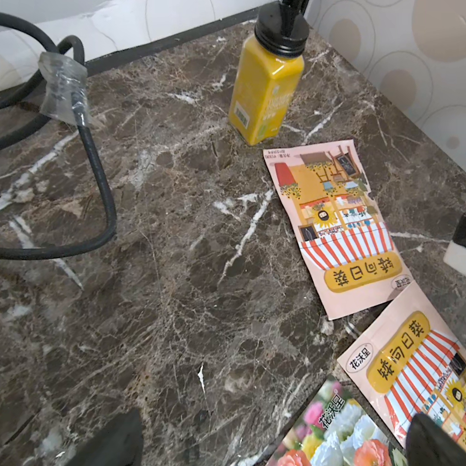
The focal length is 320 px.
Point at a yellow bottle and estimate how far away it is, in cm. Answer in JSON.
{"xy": [270, 69], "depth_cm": 25.8}
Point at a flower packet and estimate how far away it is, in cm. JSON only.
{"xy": [351, 258], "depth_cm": 30.4}
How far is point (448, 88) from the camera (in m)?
0.448
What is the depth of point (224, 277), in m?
0.262
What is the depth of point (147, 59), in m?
0.336
